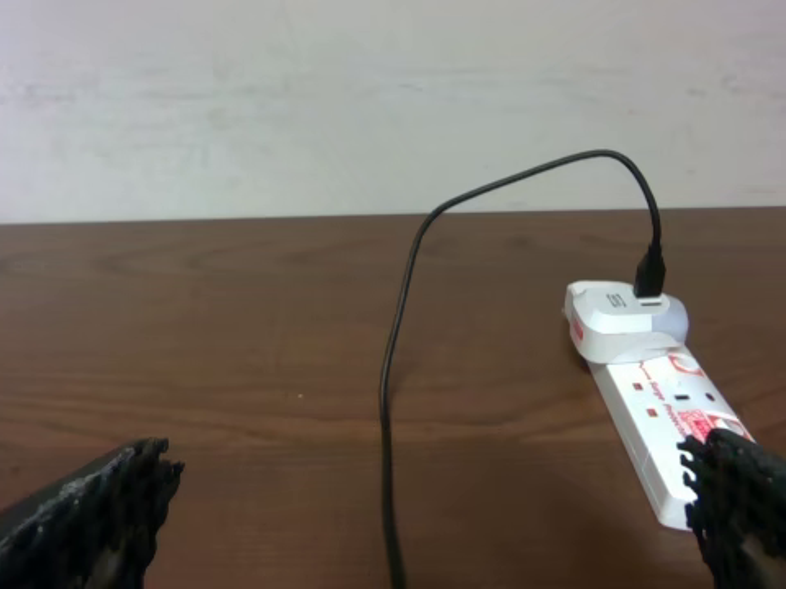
> How far forward must the end effector still travel before its fingertips draw even with the white adapter at pixel 664,401? Reply in plain English.
Around 176 millimeters forward.
> Lateral offset, tool tip to the white adapter at pixel 664,401? Reply in plain English.
I'd say 138 millimeters to the right.
